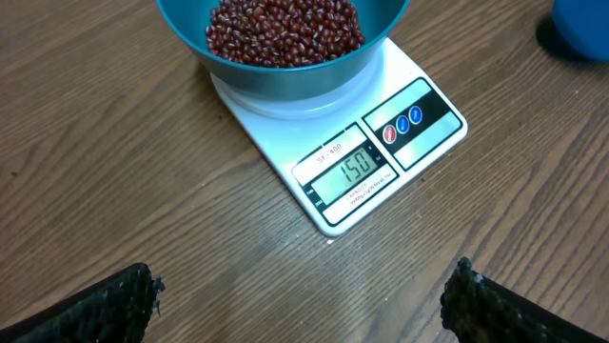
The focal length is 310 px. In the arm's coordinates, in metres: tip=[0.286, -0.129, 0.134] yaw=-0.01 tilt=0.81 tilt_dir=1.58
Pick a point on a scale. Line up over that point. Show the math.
Scale: at (366, 162)
Going straight down, the gripper lands at: (307, 285)
Offset right in the image: about 0.046 m
Offset up in the image: about 0.090 m
Image right, in the arm's axes = (cos(yaw), sin(yaw)) = (cos(-0.01), sin(-0.01)) = (1.000, -0.010)
Image up, in the arm's axes = (-sin(yaw), cos(yaw)) = (0.010, 1.000)
Move = offset right * image right + offset up * image up = 0.046 * (1.000, -0.010) + 0.090 * (0.010, 1.000) = (0.047, 0.090) m
New position = tip + move = (0.286, -0.129) + (0.047, 0.090) = (0.333, -0.039) m
Length of the move = sqrt(0.047^2 + 0.090^2) = 0.102 m
Already lined up (within 0.02 m)? 0.102 >= 0.02, so no
